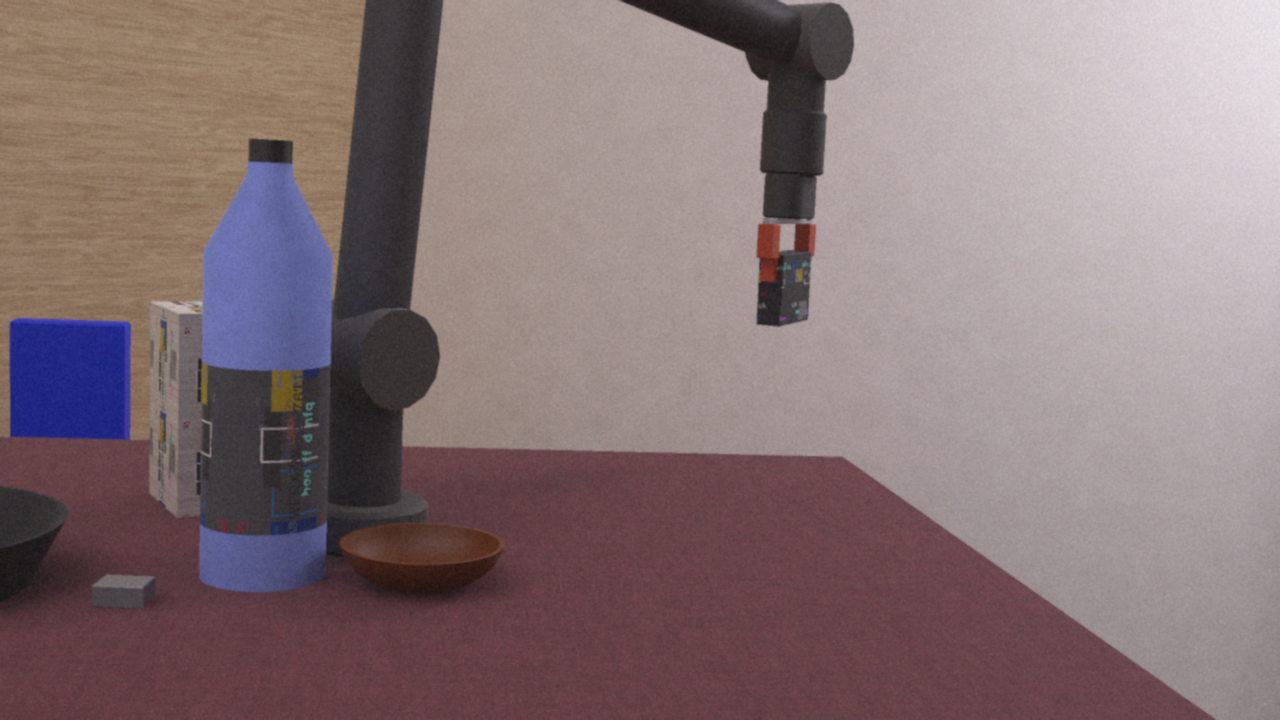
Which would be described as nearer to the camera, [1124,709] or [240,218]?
[1124,709]

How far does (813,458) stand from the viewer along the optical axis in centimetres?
157.1

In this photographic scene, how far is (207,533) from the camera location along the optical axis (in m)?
0.98

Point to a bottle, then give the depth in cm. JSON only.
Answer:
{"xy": [265, 385], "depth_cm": 95.6}

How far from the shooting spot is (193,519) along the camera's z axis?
45.75 inches

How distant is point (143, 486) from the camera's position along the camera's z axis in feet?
4.17

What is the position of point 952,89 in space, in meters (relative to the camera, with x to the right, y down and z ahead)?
(0.731, -0.633, 3.287)

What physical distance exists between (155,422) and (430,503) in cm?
24.8

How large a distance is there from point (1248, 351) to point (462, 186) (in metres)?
2.27

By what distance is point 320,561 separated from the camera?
3.300 feet

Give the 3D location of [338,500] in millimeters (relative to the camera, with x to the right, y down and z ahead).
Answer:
(-234, 109, 1089)

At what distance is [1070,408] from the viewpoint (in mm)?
3173

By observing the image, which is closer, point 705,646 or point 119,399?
point 705,646

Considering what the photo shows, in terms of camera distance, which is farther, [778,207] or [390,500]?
[778,207]

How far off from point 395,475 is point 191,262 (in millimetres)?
3086

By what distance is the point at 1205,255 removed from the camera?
2978mm

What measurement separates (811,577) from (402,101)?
18.86 inches

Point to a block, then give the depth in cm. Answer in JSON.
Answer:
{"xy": [123, 591], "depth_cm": 92.0}

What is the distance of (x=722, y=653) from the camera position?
0.89 metres
